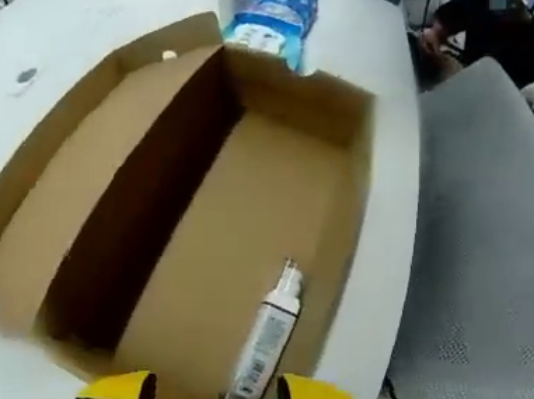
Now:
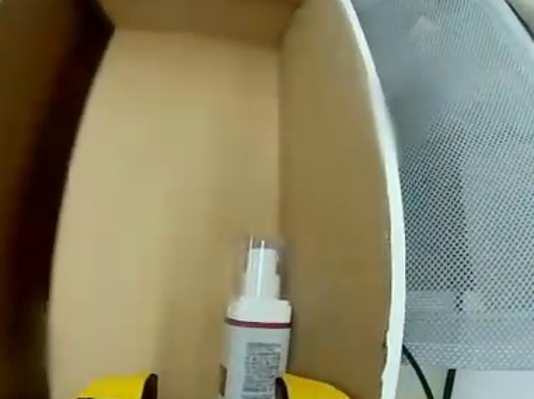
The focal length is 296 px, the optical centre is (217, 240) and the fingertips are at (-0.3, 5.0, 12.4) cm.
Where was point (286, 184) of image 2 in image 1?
[324, 236]
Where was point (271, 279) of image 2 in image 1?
[294, 286]
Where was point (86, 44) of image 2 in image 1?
[223, 117]
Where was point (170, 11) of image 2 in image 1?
[282, 109]
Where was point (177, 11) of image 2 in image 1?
[287, 110]
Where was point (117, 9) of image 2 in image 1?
[248, 97]
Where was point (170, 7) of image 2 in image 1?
[282, 106]
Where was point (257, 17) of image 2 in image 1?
[334, 126]
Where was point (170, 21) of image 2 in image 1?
[281, 115]
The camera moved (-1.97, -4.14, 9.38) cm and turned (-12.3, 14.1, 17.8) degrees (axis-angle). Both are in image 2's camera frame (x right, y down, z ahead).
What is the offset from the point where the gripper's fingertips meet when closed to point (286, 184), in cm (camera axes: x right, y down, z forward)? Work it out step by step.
Match in image 1: (324, 236)
Lens distortion: too large to triangulate
Estimated depth ≈ 16.0 cm
Right of the camera ≈ 3.9 cm
Down from the camera ≈ -3.1 cm
From the fingertips = (right, down, depth) − fingertips = (3.9, -3.1, 16.0) − (-0.3, 5.0, 12.4) = (4.2, -8.1, 3.6) cm
Between the fingers? no
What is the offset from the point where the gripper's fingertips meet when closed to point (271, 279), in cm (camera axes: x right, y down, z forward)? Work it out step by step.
Match in image 1: (294, 286)
Lens distortion: small
Corrected for the turn = (294, 286) rotated by (12.3, -14.1, -17.8) degrees = (220, 209)
Disparity in y = 209 − 279 = -70 px
Pixels from centre = 209 − 240 = -31 px
Depth = (focal length × move down − pixels from centre × move ahead) / disparity = (296 × (-4.14) − (-31) × 9.38) / (-70) = (-1225.44 − (-290.78)) / (-70) = -934.66 / (-70) = 13.4 cm
Right of the camera = (x − centre x) × depth / focal length = (271 − 217) × 13.4 / 296 = 2.4 cm
Down from the camera = (y − centre y) × depth / focal length = (279 − 240) × 13.4 / 296 = 1.8 cm
From the fingertips = (right, down, depth) − fingertips = (2.4, 1.8, 13.4) − (-0.3, 5.0, 12.4) = (2.7, -3.2, 1.0) cm
Between the fingers? no
